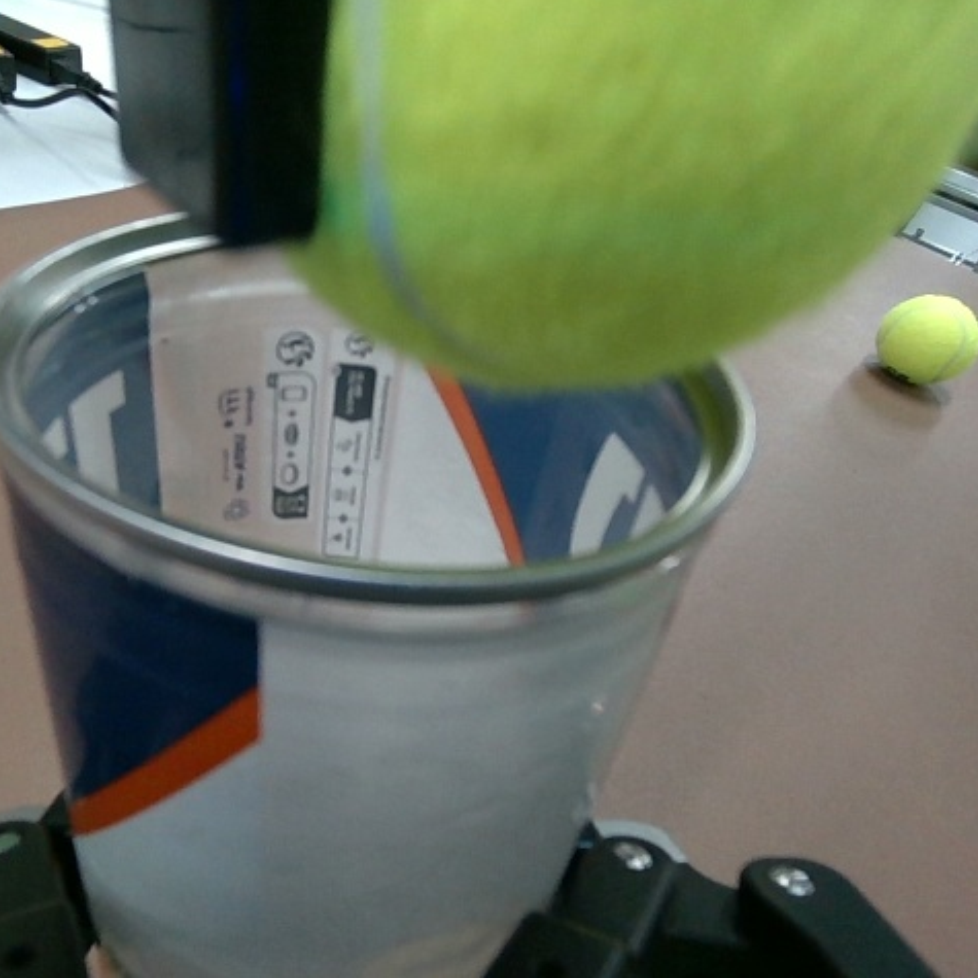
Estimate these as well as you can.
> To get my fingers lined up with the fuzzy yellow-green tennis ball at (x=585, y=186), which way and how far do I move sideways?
27 mm right, more or less.
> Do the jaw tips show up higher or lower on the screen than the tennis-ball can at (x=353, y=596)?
The jaw tips are lower in the picture.
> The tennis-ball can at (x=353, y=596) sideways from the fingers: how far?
Should be 8 mm right.
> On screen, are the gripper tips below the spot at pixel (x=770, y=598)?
Yes.
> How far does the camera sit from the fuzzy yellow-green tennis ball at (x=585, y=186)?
Close to 63 mm.
